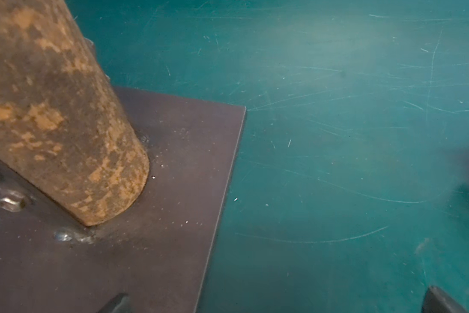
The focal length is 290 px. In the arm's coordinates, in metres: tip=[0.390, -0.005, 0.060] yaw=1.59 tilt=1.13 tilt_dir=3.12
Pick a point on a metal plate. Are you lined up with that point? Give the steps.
Metal plate: pixel (47, 267)
Going straight down, the gripper lands at: (266, 310)
Gap right in the image ≈ -0.108 m
Gap up in the image ≈ 0.016 m
Image right, in the arm's axes = (cos(yaw), sin(yaw)) = (cos(1.59), sin(1.59)) = (-0.019, 1.000)
Image up, in the arm's axes = (-sin(yaw), cos(yaw)) = (-1.000, -0.019)
Move = gap right × image right + gap up × image up = -0.108 × (-0.019, 1.000) + 0.016 × (-1.000, -0.019) = (-0.014, -0.108) m
New position = tip + move = (0.390, -0.005) + (-0.014, -0.108) = (0.376, -0.113) m
Length of the move = √((-0.014)² + (-0.108)²) = 0.109 m
Lined up (within 0.02 m)? 0.109 ≥ 0.02, so no
